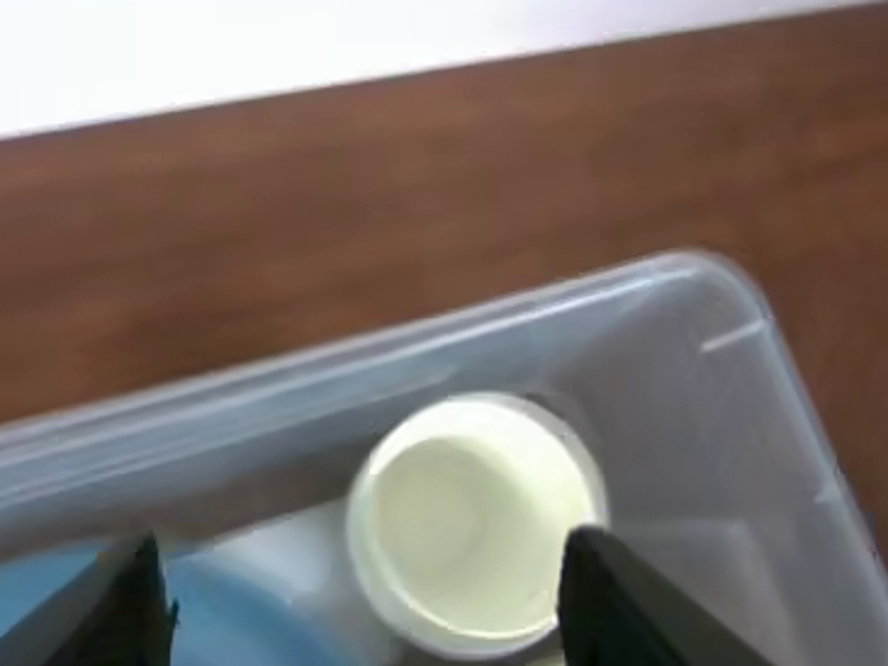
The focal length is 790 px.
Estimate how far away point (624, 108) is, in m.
0.446
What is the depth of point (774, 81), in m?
0.469
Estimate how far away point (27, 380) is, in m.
0.349
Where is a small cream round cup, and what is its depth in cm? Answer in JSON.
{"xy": [473, 521], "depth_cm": 24.2}
